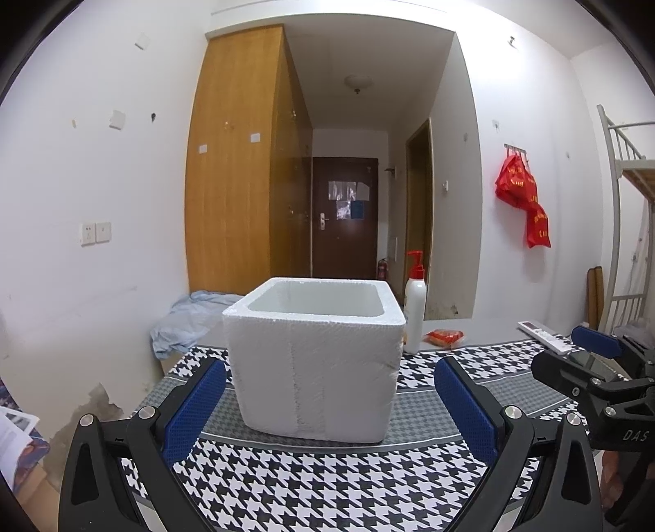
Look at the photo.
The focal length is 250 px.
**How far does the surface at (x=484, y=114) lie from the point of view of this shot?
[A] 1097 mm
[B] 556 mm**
A

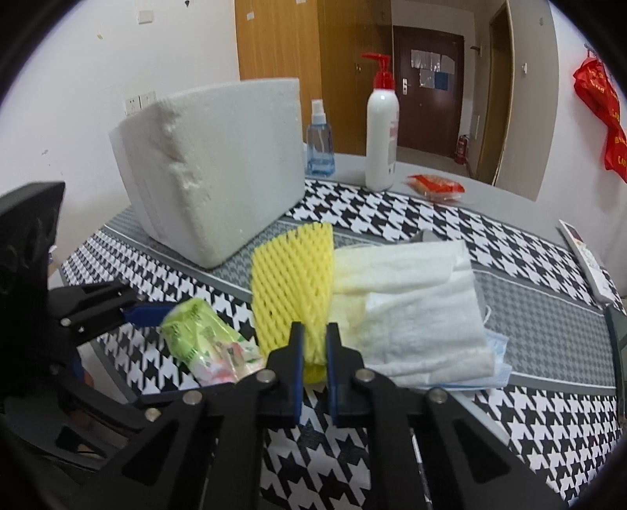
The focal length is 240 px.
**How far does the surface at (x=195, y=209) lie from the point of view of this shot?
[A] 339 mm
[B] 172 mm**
B

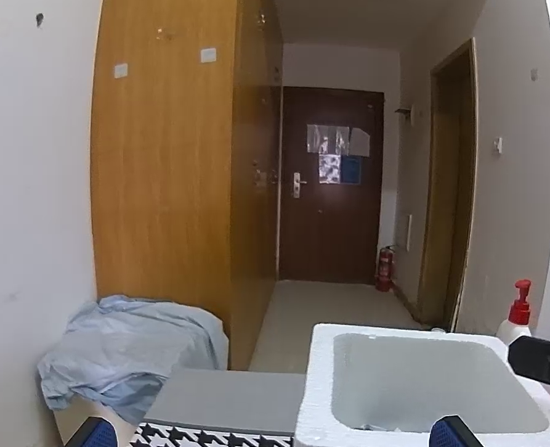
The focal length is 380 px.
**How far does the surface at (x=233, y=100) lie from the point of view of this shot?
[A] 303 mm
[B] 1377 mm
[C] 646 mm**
B

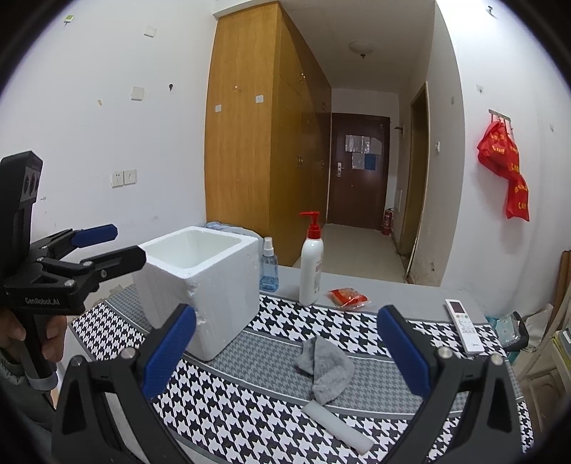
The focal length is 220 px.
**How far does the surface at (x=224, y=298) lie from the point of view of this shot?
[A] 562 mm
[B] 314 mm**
B

